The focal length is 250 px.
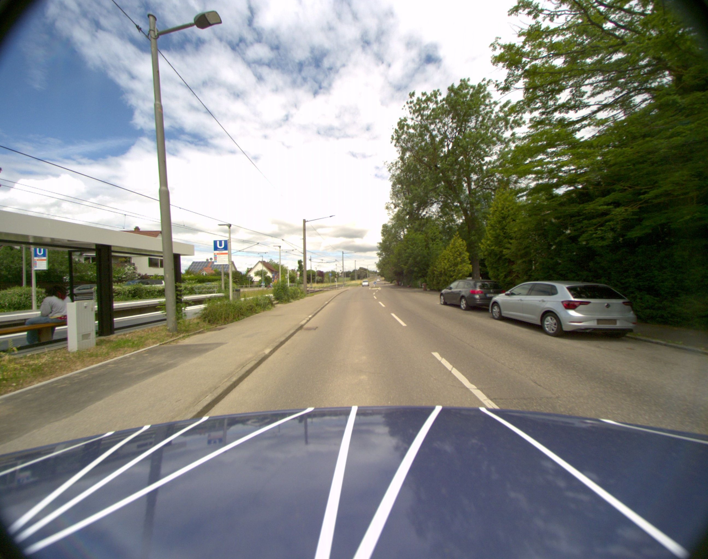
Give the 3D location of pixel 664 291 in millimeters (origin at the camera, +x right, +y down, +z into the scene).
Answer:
(8614, 270, 6921)

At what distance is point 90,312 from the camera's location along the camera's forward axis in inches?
219

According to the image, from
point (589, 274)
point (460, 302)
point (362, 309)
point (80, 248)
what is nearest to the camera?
point (80, 248)

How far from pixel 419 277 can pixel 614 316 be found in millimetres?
34927

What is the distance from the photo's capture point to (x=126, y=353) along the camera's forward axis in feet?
18.8

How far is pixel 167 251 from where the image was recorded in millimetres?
6801

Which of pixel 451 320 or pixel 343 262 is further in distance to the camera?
pixel 343 262

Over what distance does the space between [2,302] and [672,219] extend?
2718 centimetres

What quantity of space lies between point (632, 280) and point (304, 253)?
25939 mm

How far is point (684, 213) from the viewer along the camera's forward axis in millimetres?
6314

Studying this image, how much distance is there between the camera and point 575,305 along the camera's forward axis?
5.95 metres

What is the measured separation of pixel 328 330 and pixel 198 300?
740 inches

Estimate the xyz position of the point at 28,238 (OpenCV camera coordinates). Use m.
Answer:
(-6.49, -0.87, 4.94)

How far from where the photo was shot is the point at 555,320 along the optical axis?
6284 millimetres

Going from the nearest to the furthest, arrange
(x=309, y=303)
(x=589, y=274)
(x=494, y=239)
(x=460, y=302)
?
(x=589, y=274)
(x=460, y=302)
(x=494, y=239)
(x=309, y=303)

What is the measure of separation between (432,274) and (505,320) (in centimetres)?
2108

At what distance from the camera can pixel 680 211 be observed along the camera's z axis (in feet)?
21.2

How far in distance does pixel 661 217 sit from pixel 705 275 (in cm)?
170

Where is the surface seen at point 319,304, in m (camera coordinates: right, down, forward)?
(-2.39, 1.48, 16.57)

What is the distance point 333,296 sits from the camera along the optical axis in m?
23.3

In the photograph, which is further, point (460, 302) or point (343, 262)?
point (343, 262)

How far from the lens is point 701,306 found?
20.8 feet

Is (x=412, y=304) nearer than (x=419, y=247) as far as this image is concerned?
Yes
